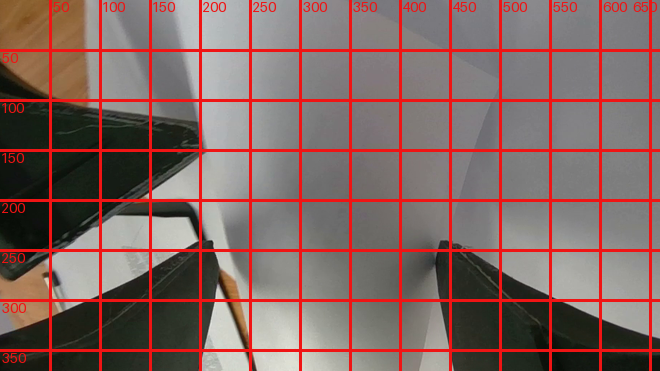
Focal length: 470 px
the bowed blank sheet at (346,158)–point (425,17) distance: 58 mm
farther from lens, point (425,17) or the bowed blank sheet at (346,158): point (425,17)
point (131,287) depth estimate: 103 mm
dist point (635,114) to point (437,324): 112 mm
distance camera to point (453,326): 127 mm
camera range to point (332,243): 135 mm
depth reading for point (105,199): 178 mm
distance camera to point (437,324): 197 mm
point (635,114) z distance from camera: 128 mm
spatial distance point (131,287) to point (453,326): 84 mm
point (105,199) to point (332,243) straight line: 98 mm
